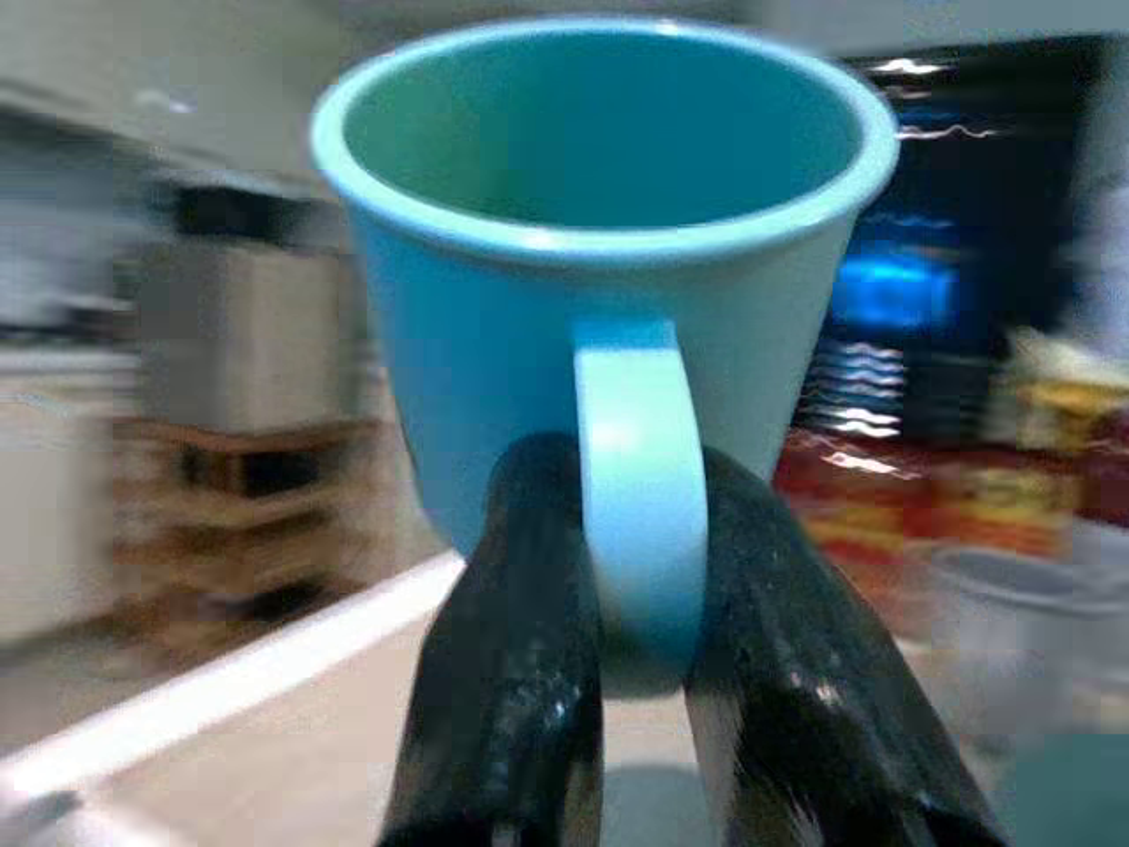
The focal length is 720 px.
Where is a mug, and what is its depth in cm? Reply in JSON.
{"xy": [547, 300], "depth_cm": 8.2}
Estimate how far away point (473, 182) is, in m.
0.13
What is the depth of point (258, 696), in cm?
32.6
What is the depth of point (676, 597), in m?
0.07
